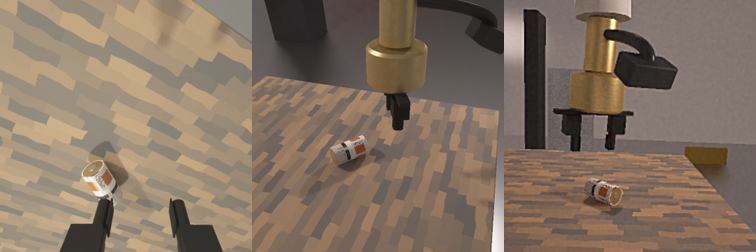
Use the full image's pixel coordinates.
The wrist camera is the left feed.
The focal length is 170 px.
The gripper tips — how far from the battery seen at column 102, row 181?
107 mm
